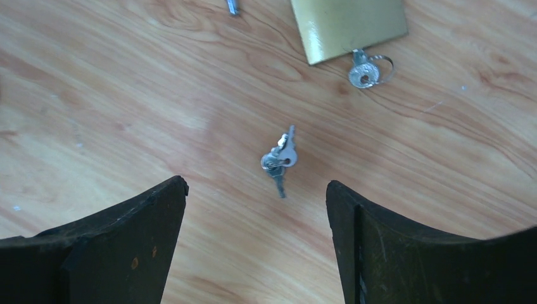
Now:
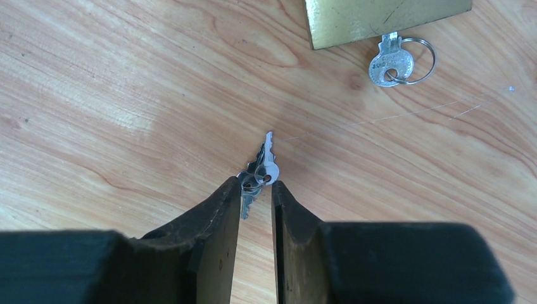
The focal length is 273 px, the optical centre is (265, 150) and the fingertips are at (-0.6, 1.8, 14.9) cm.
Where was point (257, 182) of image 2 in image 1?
[279, 165]
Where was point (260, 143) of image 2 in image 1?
[279, 135]
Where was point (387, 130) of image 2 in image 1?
[373, 123]
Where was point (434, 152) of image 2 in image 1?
[415, 141]
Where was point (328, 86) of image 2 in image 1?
[324, 93]
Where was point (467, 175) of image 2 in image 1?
[449, 160]
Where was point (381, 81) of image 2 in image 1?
[359, 84]
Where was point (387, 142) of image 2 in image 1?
[374, 133]
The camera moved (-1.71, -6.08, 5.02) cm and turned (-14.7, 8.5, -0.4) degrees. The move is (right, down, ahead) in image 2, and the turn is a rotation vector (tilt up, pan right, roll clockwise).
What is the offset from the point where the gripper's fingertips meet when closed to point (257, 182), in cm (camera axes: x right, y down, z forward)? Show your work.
Same point in image 1: (279, 165)
Lens distortion: small
Without the rotation = (279, 165) rotated by (14.7, -8.5, 0.4) degrees = (238, 94)
Parallax in y = 94 − 182 = -88 px
Pixels from centre = 94 − 150 = -56 px
Depth = (focal length × move down − pixels from centre × move ahead) / parallax = (273 × (-6.08) − (-56) × 5.02) / (-88) = (-1659.84 − (-281.12)) / (-88) = -1378.72 / (-88) = 15.7 cm
Right of the camera = (x − centre x) × depth / focal length = (257 − 265) × 15.7 / 273 = -0.5 cm
Down from the camera = (y − centre y) × depth / focal length = (182 − 150) × 15.7 / 273 = 1.8 cm
From the fingertips = (right, down, depth) − fingertips = (-0.5, 1.8, 15.7) − (-0.6, 1.8, 14.9) = (0.1, 0.0, 0.8) cm
If I closed now, would that point be between the fingertips? yes
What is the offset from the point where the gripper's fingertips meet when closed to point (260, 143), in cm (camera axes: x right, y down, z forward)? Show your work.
Same point in image 1: (279, 135)
Lens distortion: small
Without the rotation = (279, 135) rotated by (14.7, -8.5, 0.4) degrees = (238, 62)
Parallax in y = 62 − 143 = -81 px
Pixels from centre = 62 − 150 = -88 px
Depth = (focal length × move down − pixels from centre × move ahead) / parallax = (273 × (-6.08) − (-88) × 5.02) / (-81) = (-1659.84 − (-441.76)) / (-81) = -1218.08 / (-81) = 15.0 cm
Right of the camera = (x − centre x) × depth / focal length = (260 − 265) × 15.0 / 273 = -0.3 cm
Down from the camera = (y − centre y) × depth / focal length = (143 − 150) × 15.0 / 273 = -0.4 cm
From the fingertips = (right, down, depth) − fingertips = (-0.3, -0.4, 15.0) − (-0.6, 1.8, 14.9) = (0.3, -2.2, 0.1) cm
If I closed now, would that point be between the fingertips? no
